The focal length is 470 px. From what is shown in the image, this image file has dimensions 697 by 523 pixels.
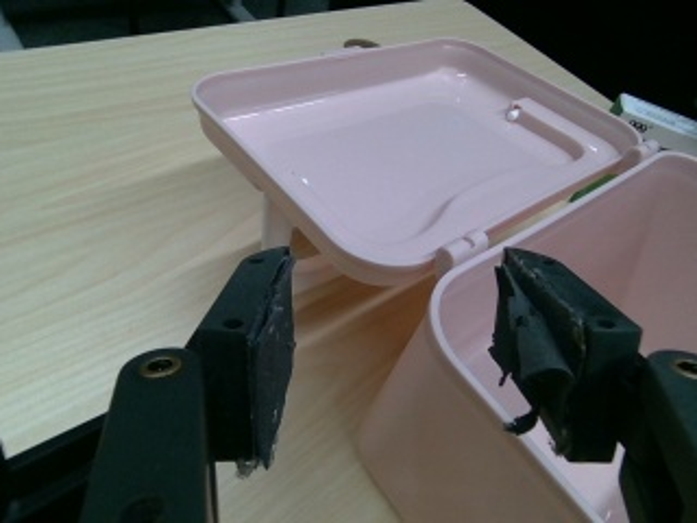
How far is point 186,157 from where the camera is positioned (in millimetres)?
351

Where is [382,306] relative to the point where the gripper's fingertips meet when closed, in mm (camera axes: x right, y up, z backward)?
(10, -21, -191)

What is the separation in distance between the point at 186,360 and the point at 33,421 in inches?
7.99

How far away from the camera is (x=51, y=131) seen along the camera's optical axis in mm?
338

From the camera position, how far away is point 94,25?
1532 mm

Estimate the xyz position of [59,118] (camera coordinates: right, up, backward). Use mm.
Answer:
(-211, 105, -348)

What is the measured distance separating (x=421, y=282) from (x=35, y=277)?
0.232 m

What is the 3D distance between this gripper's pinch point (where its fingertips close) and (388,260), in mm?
58

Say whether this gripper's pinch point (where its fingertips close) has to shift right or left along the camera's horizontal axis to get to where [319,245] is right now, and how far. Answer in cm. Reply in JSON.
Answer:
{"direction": "left", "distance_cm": 2.3}

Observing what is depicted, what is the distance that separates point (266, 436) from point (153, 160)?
309 millimetres

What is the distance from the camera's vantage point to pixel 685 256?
0.272m

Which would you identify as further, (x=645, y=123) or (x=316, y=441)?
(x=645, y=123)

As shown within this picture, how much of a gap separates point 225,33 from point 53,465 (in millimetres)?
491

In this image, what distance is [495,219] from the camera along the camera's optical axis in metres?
0.196

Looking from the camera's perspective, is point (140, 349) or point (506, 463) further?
point (140, 349)

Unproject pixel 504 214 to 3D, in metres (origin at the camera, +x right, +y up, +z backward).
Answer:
(0.066, 0.020, -0.199)

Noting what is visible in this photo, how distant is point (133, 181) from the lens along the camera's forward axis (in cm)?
32.5

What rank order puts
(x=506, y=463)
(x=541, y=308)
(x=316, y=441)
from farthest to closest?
(x=316, y=441), (x=506, y=463), (x=541, y=308)

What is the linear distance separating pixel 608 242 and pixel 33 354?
31.5 centimetres

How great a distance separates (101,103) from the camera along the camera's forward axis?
369mm

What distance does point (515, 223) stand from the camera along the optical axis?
8.01 inches

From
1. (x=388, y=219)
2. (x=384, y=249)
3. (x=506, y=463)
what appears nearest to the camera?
(x=506, y=463)

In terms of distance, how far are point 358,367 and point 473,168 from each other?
13.0 cm

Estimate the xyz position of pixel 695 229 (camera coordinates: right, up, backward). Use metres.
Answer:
(0.198, 0.018, -0.263)

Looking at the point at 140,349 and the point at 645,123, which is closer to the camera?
the point at 140,349

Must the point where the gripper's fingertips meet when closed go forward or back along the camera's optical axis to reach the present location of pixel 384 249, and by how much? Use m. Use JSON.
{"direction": "forward", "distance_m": 0.064}

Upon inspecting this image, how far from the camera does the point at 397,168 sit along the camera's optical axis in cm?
25.0
